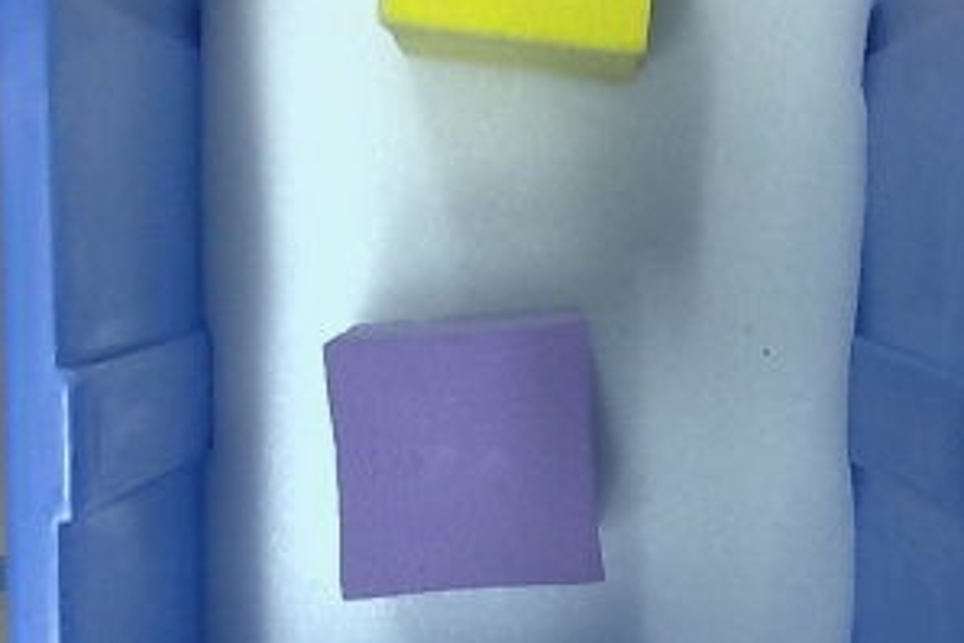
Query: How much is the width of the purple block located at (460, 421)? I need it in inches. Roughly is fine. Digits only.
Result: 2
